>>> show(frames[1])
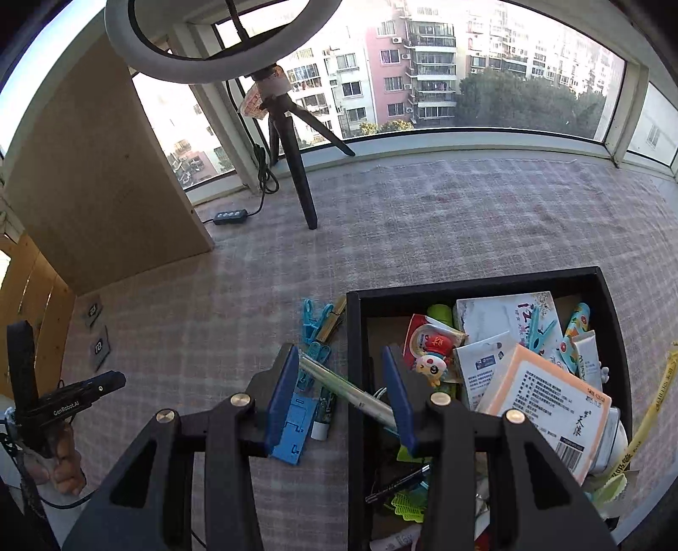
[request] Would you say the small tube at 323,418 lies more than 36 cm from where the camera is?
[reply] no
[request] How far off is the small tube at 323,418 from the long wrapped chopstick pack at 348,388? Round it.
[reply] about 6 cm
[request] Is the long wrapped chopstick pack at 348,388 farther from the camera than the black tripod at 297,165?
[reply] no
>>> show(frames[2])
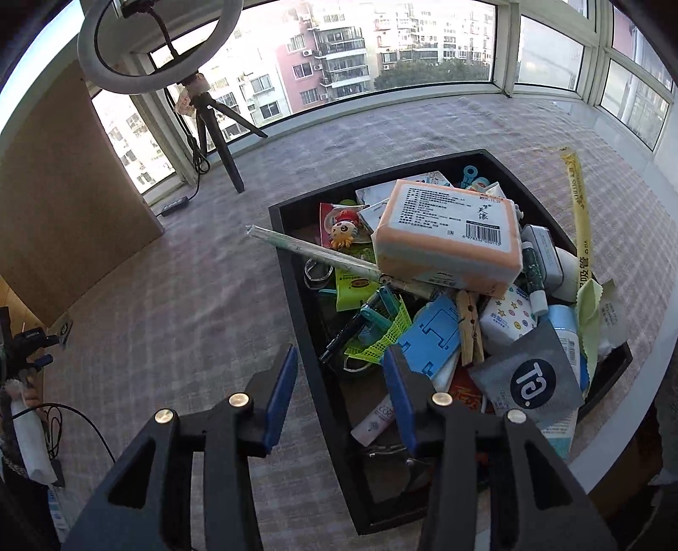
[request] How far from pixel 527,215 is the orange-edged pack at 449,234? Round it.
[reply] about 19 cm
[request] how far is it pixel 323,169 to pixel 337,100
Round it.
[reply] about 24 cm
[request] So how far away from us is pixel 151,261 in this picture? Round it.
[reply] about 36 cm
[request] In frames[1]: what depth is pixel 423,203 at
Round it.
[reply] about 35 cm
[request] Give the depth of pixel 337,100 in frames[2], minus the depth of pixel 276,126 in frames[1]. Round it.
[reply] 21 cm
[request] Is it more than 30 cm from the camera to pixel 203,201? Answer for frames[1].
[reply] yes
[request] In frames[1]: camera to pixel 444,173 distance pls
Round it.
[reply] about 37 cm
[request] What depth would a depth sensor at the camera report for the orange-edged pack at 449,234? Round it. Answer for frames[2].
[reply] about 17 cm
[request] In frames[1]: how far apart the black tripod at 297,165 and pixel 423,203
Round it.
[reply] about 18 cm
